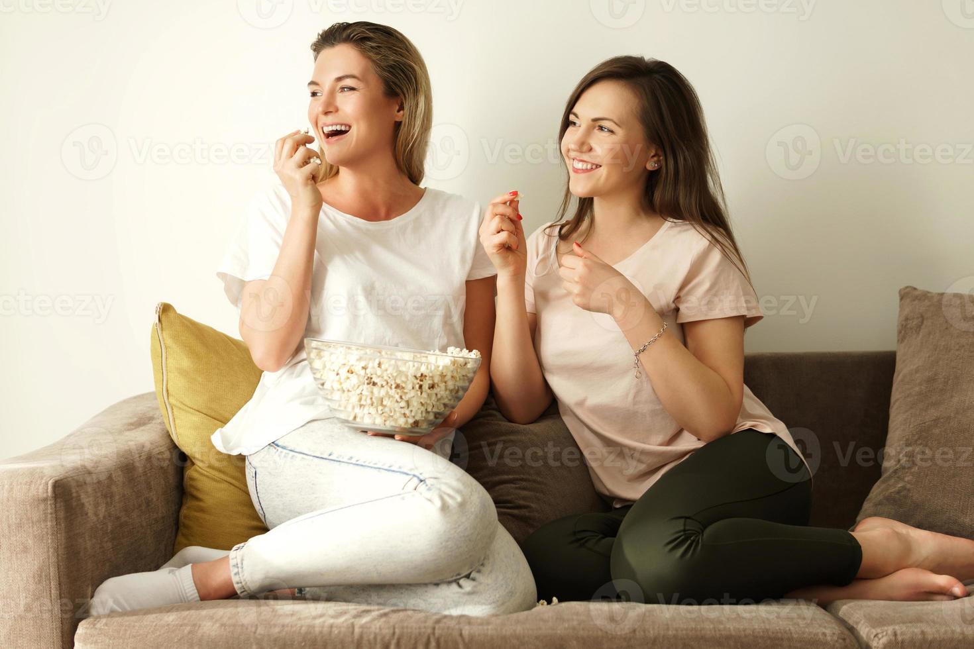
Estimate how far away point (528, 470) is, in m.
1.622
